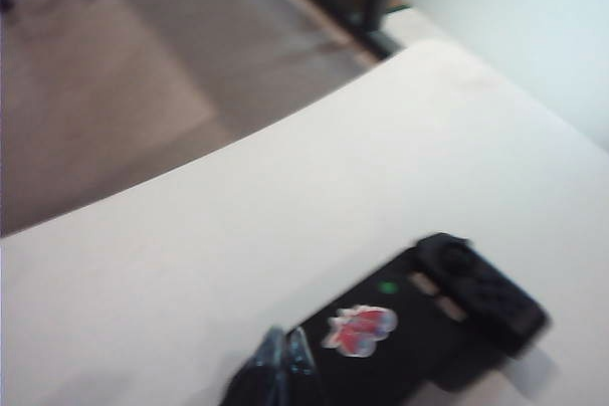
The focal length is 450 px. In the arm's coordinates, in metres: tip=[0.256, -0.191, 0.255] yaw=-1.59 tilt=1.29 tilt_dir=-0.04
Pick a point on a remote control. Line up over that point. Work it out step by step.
Remote control: at (422, 325)
Where the gripper would land: below the picture
Offset right in the picture ~ 0.092 m
Offset up in the picture ~ 0.109 m
Picture right, in the arm's axes = (cos(yaw), sin(yaw)) = (cos(-1.59), sin(-1.59)) = (-0.019, -1.000)
Picture up, in the arm's axes = (-sin(yaw), cos(yaw)) = (1.000, -0.019)
Move = offset right * picture right + offset up * picture up = 0.092 * (-0.019, -1.000) + 0.109 * (1.000, -0.019) = (0.107, -0.094) m
New position = tip + move = (0.256, -0.191) + (0.107, -0.094) = (0.363, -0.285) m
Distance to move = sqrt(0.107**2 + (-0.094)**2) = 0.142 m
Lined up before moving (within 0.02 m)? 0.142 >= 0.02, so no
